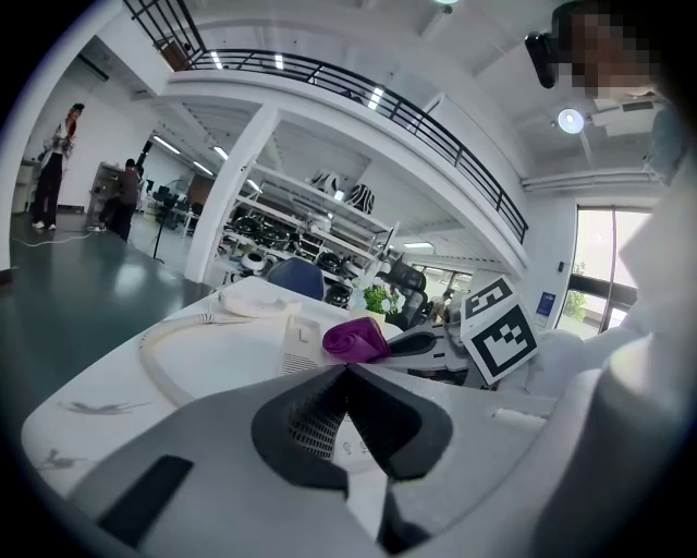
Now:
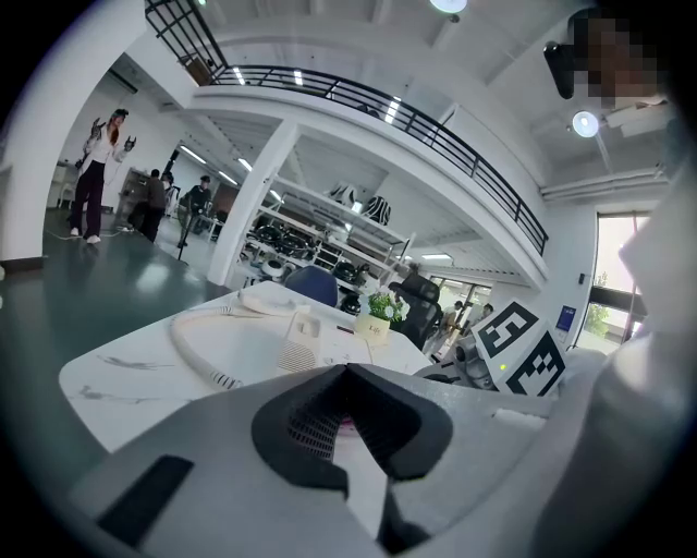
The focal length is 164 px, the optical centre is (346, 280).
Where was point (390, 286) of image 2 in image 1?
[379, 276]
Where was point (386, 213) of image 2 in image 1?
[369, 201]
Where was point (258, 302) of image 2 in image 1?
[243, 304]
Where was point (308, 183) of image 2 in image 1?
[287, 171]
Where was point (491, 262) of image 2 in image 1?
[472, 250]
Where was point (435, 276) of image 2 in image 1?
[416, 264]
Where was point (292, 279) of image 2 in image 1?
[275, 273]
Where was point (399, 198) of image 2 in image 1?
[381, 187]
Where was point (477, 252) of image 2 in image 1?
[459, 240]
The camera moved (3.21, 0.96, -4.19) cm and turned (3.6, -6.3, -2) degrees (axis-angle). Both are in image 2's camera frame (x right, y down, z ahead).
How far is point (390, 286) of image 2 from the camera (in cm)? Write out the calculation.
Match in image 1: (379, 276)
Lens distortion: small
Without the rotation = (379, 276) rotated by (-3.6, 6.3, 2) degrees = (398, 288)
Shift in x = 398 - 390 = 8 px, too small to triangulate
Depth: about 132.6 cm
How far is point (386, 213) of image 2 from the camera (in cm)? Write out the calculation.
Match in image 1: (369, 201)
Lens distortion: small
Without the rotation = (369, 201) rotated by (-3.6, 6.3, 2) degrees = (389, 213)
Shift in x = 389 - 386 = 3 px, too small to triangulate
Depth: about 202.4 cm
